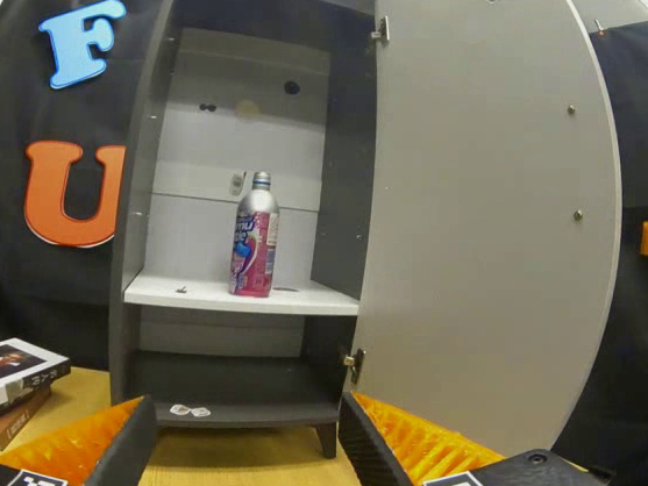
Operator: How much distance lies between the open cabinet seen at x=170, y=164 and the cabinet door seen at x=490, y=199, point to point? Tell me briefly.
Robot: Roughly 571 millimeters in a straight line.
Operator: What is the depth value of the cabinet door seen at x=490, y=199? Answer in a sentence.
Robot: The depth is 335 millimeters.
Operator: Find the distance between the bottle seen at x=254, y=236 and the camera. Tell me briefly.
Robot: Looks like 491 millimeters.
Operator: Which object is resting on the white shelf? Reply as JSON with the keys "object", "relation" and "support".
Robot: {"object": "bottle", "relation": "on", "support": "white shelf"}
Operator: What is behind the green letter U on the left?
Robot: The letter U is orange, not green, and there is a black backdrop behind it.
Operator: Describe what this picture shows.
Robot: A robot gripper with orange finger pads faces an open cabinet holding a single pink and silver bottle, with big colourful letters on a black backdrop to the left.
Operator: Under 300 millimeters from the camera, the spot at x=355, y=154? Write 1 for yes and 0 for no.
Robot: 0
